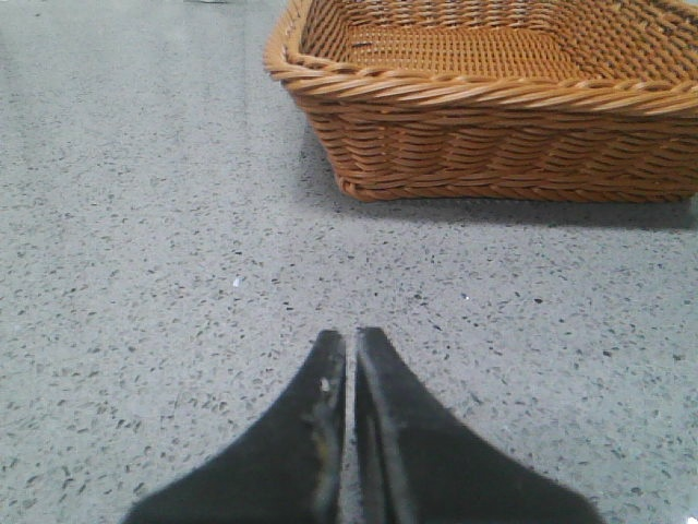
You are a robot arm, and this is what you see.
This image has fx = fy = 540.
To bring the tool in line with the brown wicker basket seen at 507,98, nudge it right.
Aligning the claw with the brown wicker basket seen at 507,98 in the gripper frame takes 2.3 in right and 2.0 in up.
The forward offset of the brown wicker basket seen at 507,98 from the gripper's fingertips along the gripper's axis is 4.0 in.
